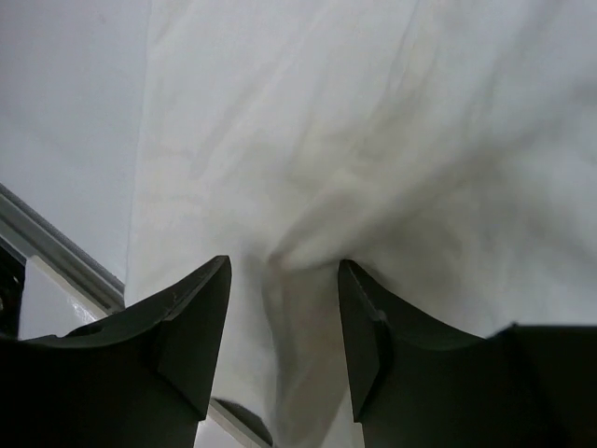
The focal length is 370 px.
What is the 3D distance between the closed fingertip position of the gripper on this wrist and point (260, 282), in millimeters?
32

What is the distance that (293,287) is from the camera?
0.561 ft

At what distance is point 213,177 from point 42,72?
0.400ft

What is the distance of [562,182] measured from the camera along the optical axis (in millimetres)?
115

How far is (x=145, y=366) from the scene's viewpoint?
67 millimetres

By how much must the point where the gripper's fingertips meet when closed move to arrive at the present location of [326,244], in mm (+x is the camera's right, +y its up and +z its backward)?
(18, 10, -5)

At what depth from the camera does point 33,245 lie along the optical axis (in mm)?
259

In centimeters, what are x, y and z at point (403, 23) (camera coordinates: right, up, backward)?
(3.5, 6.9, -12.1)

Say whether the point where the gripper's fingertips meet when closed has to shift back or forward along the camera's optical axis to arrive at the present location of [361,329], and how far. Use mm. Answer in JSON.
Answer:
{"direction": "back", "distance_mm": 56}

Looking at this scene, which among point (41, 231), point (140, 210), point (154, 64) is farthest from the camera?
point (41, 231)

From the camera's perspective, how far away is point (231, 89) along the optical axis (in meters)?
0.154

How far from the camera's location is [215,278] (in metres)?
0.123

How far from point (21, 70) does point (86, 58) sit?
0.181ft

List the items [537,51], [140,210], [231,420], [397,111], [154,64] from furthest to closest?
[231,420]
[140,210]
[154,64]
[397,111]
[537,51]

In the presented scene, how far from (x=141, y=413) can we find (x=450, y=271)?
0.370ft

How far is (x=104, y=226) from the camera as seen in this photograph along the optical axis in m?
0.215

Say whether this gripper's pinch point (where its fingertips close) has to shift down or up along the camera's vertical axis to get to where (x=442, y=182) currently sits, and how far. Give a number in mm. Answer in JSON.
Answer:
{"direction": "up", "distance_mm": 33}

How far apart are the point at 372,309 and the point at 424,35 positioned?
0.298 ft

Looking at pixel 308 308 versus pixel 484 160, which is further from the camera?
pixel 308 308

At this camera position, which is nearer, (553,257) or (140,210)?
(553,257)

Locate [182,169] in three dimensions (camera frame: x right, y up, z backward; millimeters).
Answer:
(-57, 29, -178)

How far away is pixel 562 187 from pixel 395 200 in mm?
53

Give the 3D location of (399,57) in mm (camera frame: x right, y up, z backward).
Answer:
(34, 59, -124)

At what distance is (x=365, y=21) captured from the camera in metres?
0.125

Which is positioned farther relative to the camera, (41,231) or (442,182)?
(41,231)

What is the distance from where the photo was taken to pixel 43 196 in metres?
0.232

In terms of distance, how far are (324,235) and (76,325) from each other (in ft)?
0.666
